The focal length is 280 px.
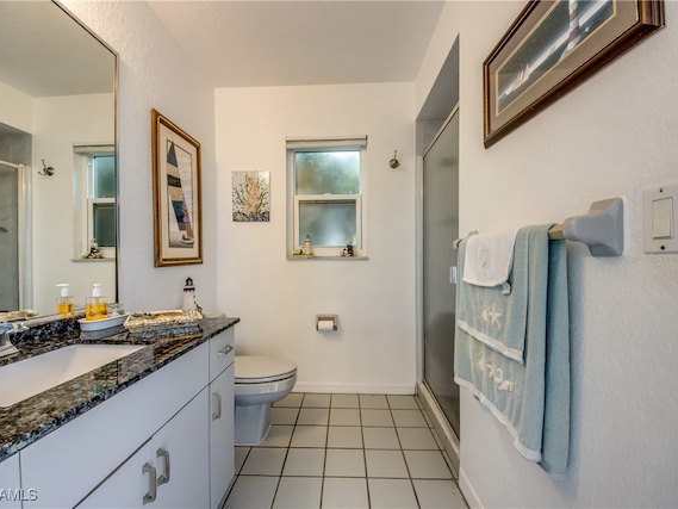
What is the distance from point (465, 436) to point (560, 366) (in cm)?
83

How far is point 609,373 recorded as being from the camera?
60cm

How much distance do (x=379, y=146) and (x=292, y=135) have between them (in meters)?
0.69

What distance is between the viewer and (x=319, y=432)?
1.78 meters

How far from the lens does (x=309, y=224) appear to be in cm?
235

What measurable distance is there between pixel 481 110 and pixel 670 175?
0.79 m

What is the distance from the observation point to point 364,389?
2268 mm

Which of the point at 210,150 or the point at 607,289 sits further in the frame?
the point at 210,150

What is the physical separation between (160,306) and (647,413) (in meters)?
1.90

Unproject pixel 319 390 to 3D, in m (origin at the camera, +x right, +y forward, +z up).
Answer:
(-0.15, 2.27, -1.09)

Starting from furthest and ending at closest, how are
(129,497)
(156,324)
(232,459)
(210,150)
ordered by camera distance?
(210,150)
(232,459)
(156,324)
(129,497)

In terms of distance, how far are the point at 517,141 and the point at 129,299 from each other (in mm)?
1761

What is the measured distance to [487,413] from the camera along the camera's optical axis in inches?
42.5

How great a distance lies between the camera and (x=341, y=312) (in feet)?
7.45

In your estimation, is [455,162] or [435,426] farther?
[435,426]

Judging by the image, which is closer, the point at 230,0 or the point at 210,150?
the point at 230,0

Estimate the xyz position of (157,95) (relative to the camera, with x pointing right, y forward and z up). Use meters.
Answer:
(-1.03, 1.60, 0.90)

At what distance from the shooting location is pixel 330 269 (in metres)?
2.27

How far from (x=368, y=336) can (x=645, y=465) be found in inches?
70.5

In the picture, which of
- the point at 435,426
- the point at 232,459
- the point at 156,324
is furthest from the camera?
the point at 435,426

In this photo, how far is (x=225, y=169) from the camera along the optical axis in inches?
89.9

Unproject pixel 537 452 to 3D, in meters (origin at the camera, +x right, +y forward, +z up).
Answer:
(0.49, 0.70, -0.49)

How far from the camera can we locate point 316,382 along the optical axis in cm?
228
